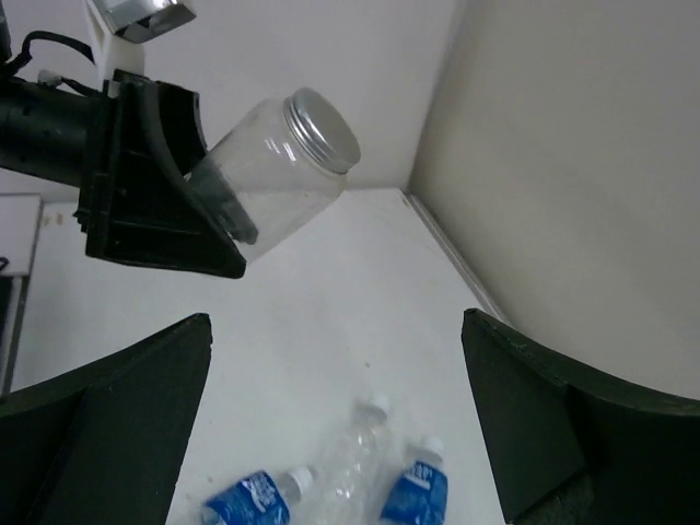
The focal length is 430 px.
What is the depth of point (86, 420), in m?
0.079
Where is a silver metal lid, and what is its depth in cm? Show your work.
Position in the image: (317, 125)
Opposite edges: (292, 95), (352, 167)
Size in pixels = √((352 - 292)² + (167 - 95)²) = 94 px
Actual size ≈ 5.3 cm
Distance from the camera = focal length · actual size / size in pixels = 430 · 5.3 / 94 = 24.2 cm
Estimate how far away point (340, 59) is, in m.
0.785
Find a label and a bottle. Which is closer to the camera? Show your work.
Label: pixel (417, 502), depth ≈ 45.2 cm
Bottle: pixel (273, 174), depth ≈ 25.1 cm
Comparison: 25.1 < 45.2
Closer to the camera: bottle
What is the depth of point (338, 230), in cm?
85.0
